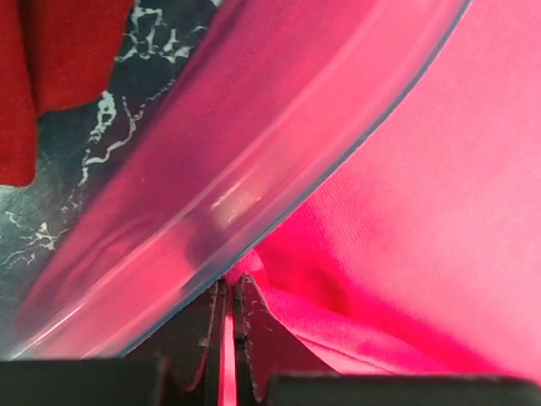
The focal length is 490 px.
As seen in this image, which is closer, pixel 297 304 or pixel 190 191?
pixel 190 191

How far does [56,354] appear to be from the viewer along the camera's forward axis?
178mm

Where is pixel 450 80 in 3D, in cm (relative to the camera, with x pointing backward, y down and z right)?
(-20.9, -5.1, 7.4)

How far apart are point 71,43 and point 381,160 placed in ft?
0.43

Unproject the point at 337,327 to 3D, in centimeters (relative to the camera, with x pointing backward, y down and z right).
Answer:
(-23.5, 6.0, 3.2)

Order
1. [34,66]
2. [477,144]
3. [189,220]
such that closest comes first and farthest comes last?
[34,66] → [189,220] → [477,144]

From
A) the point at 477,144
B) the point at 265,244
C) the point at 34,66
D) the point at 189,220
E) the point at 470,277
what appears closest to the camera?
the point at 34,66

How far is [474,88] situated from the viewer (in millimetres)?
216

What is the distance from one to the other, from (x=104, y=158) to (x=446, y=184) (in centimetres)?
15.6

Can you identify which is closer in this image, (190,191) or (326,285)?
(190,191)

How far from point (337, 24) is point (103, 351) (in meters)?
0.14

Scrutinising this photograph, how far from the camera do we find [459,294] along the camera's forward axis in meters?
0.28

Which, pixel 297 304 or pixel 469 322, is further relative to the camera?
pixel 469 322

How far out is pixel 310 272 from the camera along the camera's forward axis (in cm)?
22.5

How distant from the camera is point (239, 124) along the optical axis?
161 mm

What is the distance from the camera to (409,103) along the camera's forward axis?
0.672ft

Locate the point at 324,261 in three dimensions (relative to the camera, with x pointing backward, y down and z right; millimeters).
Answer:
(-225, 27, 24)

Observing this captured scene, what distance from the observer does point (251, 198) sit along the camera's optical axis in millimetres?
146

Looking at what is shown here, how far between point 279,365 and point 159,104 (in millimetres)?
111

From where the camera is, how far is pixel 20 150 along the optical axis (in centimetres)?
13.3

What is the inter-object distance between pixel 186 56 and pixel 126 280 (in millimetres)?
80

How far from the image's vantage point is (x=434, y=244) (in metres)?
0.25
